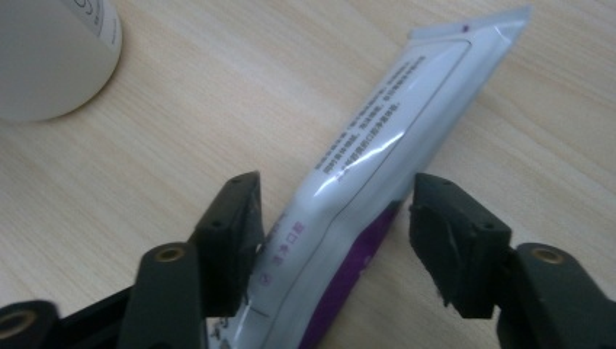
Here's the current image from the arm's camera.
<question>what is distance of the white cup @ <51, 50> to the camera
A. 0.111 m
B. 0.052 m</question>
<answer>A.</answer>
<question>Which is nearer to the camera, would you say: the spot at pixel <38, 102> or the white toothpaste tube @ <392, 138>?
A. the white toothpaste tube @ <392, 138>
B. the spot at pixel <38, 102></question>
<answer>A.</answer>
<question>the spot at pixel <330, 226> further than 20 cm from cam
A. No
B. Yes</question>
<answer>A.</answer>
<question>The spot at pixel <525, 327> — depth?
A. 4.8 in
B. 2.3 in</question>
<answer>B.</answer>
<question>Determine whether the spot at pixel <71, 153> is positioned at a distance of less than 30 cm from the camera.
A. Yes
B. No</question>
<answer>A.</answer>
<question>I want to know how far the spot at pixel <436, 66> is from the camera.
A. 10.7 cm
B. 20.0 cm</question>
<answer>A.</answer>
